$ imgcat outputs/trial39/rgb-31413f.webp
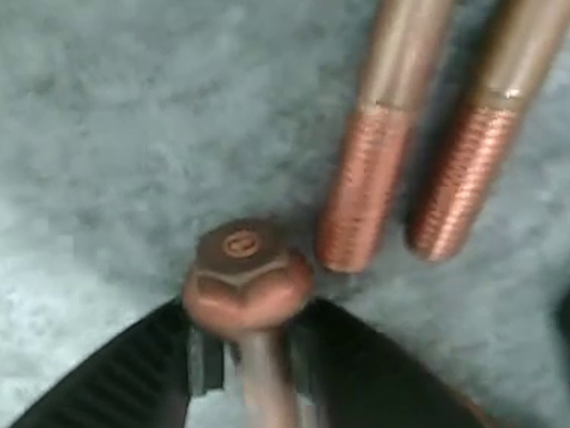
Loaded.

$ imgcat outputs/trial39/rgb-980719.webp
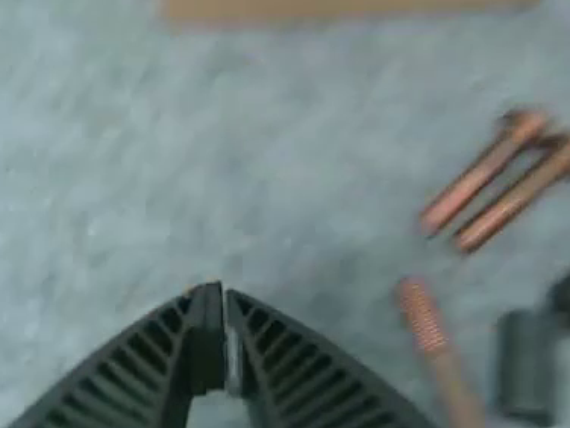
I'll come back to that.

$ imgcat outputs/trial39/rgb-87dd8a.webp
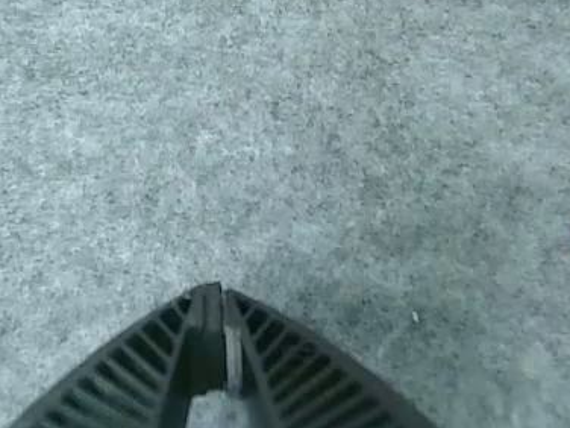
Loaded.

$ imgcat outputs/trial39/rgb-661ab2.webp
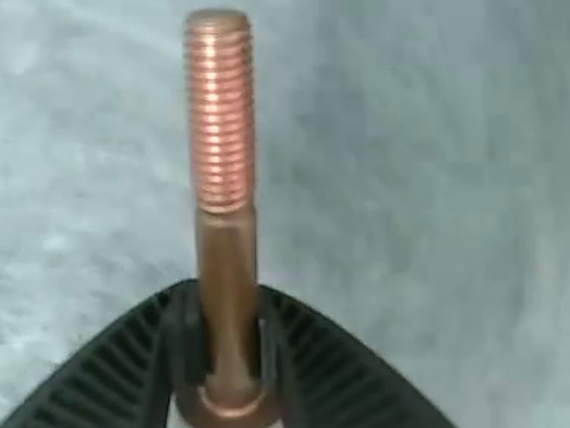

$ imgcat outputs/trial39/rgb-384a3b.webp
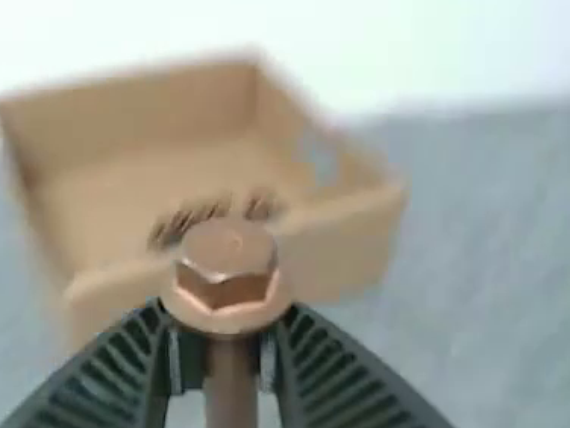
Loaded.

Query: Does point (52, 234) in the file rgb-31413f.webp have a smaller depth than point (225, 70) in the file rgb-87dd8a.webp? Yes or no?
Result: Yes
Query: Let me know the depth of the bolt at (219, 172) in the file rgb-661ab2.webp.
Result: Approx. 102 millimeters
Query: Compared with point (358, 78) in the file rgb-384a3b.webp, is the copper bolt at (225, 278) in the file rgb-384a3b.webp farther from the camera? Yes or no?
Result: No
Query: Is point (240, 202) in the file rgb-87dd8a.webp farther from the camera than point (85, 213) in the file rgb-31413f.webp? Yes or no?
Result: Yes
